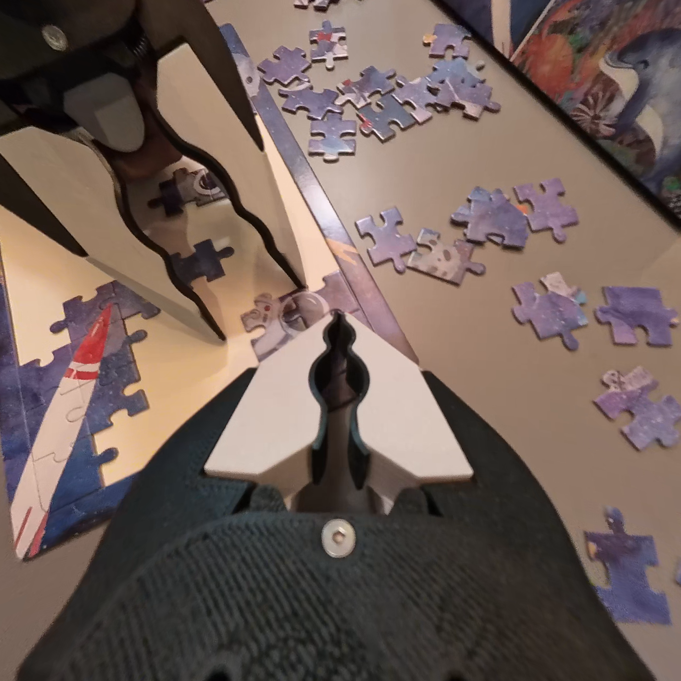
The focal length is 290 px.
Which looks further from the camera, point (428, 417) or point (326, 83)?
point (326, 83)

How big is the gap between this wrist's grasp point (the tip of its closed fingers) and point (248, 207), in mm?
66

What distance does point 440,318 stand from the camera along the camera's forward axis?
0.512 feet

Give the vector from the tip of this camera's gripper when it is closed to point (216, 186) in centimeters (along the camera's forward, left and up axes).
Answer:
(3.4, 8.1, 8.6)

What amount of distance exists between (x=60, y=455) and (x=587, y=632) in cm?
21.1

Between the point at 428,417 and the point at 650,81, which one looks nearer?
the point at 428,417

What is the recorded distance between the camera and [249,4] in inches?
9.09

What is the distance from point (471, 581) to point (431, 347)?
0.381 ft

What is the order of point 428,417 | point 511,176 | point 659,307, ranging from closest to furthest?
point 428,417, point 659,307, point 511,176

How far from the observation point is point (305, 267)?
0.168 metres

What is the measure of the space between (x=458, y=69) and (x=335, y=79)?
86 millimetres

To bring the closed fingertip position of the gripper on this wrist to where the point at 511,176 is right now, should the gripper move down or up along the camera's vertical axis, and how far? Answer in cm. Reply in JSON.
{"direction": "up", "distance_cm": 8.7}

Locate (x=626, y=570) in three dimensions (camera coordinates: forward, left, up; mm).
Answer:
(122, -121, -98)

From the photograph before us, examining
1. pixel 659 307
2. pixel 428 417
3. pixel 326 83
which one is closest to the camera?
pixel 428 417

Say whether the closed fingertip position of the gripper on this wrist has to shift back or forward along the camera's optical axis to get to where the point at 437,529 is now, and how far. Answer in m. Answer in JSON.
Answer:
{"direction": "back", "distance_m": 0.102}

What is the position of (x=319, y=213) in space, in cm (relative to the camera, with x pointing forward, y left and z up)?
(17.7, 1.3, 7.9)

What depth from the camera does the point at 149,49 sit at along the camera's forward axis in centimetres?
10.5

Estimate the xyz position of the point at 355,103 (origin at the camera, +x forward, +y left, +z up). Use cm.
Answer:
(19.7, -1.0, 16.3)

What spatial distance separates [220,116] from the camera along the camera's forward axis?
0.115m

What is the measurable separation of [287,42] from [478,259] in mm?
223

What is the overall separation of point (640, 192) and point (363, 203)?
0.530ft

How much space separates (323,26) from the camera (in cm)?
21.9

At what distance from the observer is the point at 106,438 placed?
151mm

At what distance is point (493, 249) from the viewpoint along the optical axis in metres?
0.165

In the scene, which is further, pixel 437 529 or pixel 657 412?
pixel 657 412

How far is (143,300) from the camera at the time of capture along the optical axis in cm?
16.8

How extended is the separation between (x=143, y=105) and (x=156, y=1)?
40mm
